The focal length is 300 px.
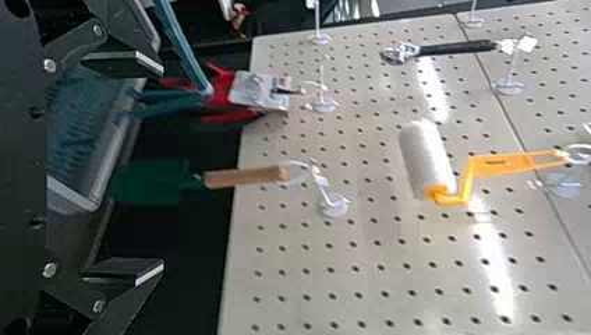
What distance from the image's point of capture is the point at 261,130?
0.484 m

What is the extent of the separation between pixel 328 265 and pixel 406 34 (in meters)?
0.463

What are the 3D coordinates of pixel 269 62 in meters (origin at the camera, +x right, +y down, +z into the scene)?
(-0.058, -0.198, 0.576)

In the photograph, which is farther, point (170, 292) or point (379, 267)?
point (170, 292)

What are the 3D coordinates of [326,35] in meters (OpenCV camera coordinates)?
(0.053, -0.259, 0.600)

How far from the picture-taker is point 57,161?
1.160 ft

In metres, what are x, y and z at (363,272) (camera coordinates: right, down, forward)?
(0.073, 0.123, 0.349)

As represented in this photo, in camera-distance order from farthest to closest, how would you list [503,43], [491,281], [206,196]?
[206,196]
[503,43]
[491,281]

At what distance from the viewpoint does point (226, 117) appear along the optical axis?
17.97 inches

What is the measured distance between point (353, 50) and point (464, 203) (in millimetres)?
373

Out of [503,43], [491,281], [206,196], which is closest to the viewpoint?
[491,281]

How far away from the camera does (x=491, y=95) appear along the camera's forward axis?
47.1cm

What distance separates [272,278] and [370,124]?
264 mm

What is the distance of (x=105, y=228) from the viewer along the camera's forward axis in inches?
19.61

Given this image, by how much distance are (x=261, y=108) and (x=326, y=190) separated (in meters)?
0.154

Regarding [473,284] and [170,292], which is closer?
[473,284]

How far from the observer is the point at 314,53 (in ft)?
1.884

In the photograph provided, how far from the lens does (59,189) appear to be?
27.7 cm

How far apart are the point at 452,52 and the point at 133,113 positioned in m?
0.428

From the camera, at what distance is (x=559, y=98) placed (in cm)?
44.9

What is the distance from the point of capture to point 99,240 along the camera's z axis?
48.9 centimetres

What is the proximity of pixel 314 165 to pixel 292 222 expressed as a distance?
0.091 m

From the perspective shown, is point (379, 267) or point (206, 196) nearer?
point (379, 267)
